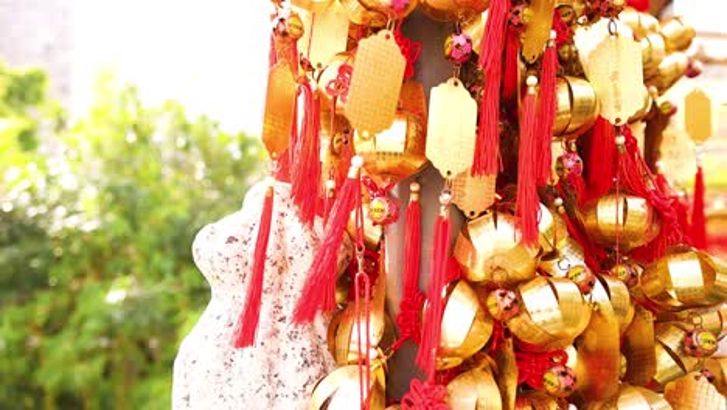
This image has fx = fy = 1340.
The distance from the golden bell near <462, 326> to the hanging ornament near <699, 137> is 400 mm.
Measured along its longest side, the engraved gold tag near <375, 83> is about 56 mm.
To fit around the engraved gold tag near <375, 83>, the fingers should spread 27 mm.
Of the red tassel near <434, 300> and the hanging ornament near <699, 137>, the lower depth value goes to the red tassel.
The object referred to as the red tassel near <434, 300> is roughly 94 mm long.
